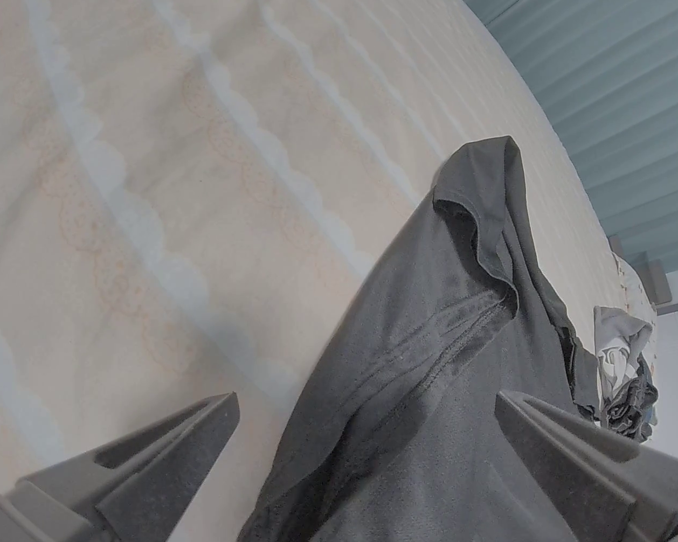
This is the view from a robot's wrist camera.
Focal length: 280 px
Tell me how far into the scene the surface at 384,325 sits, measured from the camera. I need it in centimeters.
14.4 centimeters
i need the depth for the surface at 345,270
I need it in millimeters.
147 millimeters
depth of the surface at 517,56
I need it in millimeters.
956 millimeters
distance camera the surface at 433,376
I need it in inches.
5.8 inches
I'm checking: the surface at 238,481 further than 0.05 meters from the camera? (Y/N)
Y
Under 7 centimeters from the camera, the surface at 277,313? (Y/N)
N
